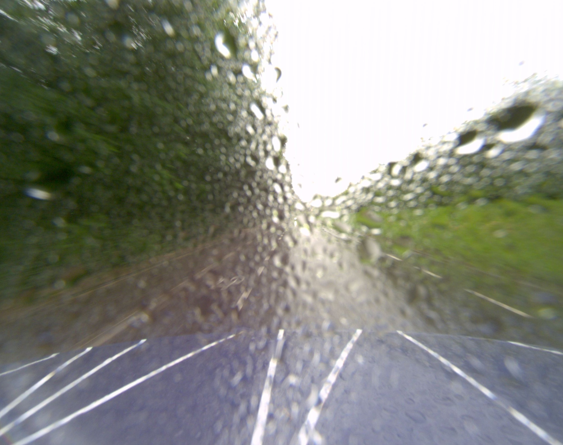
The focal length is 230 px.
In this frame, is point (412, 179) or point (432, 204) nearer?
point (432, 204)

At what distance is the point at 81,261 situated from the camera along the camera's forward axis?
4.83 meters

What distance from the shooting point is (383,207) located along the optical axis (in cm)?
2212

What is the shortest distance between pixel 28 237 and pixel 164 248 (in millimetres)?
3531

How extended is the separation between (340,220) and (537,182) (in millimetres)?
23768

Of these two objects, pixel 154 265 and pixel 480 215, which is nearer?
pixel 154 265

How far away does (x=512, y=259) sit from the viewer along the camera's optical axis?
554 centimetres

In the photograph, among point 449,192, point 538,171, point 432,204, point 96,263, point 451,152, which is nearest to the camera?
point 96,263

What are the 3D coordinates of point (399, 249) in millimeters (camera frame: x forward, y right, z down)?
(10248, 5246, 1187)

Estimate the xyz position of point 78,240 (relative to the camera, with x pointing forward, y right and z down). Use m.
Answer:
(4.45, -3.89, 0.34)

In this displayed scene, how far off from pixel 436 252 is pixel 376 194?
15.1 meters

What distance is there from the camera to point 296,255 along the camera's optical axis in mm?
9182

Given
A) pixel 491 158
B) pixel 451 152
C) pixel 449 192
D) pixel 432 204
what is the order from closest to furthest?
pixel 491 158
pixel 451 152
pixel 449 192
pixel 432 204

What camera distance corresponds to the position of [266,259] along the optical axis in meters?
8.54

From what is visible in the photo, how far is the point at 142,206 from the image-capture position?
6.80m

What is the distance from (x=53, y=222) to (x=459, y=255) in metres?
10.6

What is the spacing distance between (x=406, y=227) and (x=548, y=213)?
6.20 metres

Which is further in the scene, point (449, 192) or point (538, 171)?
point (449, 192)

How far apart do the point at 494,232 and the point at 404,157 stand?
35.6 ft

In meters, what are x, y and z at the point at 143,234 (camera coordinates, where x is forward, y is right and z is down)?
(7.20, -4.31, 0.37)

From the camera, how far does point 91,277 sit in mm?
5207

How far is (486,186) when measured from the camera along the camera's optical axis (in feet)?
32.0

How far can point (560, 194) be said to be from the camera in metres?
7.10
